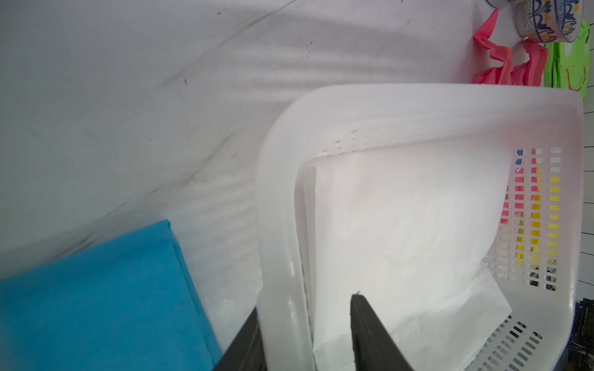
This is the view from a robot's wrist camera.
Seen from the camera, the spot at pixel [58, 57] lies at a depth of 11.2 cm.
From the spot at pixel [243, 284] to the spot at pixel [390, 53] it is 25.6 cm.
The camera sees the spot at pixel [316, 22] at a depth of 18.0 cm.
